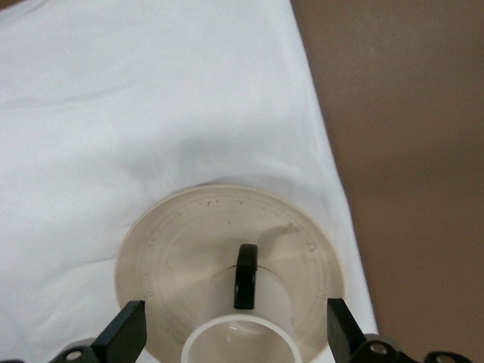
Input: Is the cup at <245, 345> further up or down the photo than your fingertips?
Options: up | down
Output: down
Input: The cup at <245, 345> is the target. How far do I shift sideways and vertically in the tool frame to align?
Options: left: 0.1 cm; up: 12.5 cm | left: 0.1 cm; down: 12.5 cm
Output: left: 0.1 cm; down: 12.5 cm
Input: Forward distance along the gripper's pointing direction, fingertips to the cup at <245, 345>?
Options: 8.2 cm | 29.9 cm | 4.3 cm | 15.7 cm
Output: 15.7 cm
